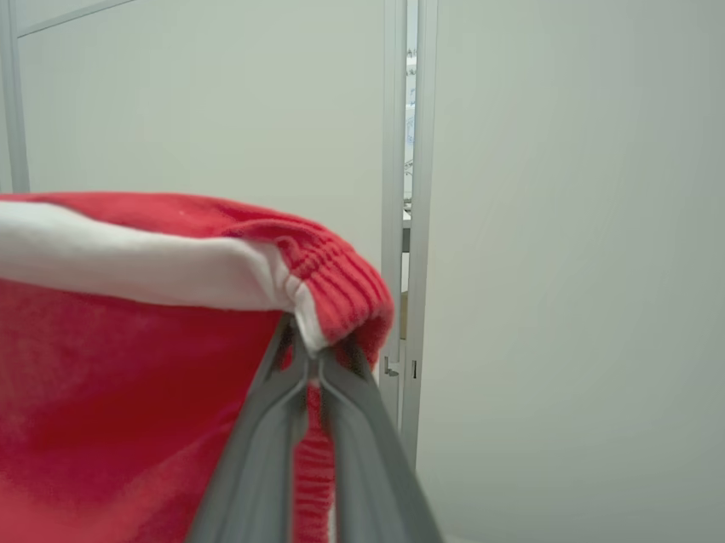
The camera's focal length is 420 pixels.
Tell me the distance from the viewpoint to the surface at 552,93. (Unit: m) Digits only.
0.720
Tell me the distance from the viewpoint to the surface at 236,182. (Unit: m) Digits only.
0.820
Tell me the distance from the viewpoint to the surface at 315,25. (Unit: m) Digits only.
0.753
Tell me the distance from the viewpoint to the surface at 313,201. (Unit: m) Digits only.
0.801
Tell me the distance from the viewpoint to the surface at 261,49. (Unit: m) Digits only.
0.775
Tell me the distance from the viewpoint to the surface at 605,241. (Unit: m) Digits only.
0.714
